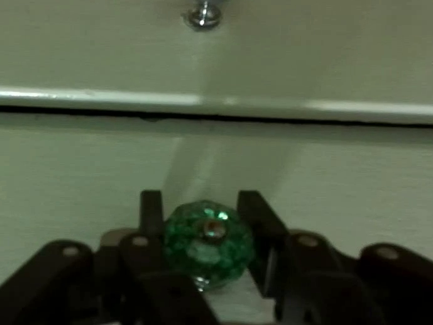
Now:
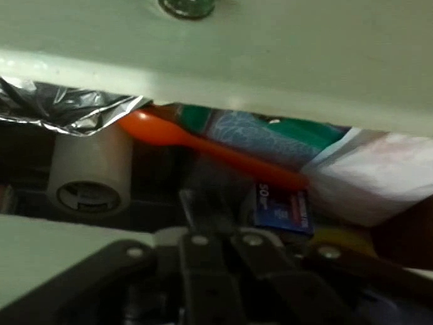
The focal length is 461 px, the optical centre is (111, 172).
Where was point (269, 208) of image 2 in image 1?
hidden
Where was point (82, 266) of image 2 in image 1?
on the gripper
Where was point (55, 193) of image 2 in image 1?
hidden
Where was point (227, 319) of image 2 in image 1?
on the gripper
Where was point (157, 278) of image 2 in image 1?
on the gripper
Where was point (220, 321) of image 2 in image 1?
on the gripper
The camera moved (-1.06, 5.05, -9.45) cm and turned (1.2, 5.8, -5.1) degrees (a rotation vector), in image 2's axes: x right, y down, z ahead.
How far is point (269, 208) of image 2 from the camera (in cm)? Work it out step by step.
In image 1: hidden, so can't triangulate
Depth ≈ 33.0 cm
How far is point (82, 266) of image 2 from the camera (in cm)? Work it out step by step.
In image 1: it moves with the camera, so can't triangulate
Depth ≈ 11.4 cm
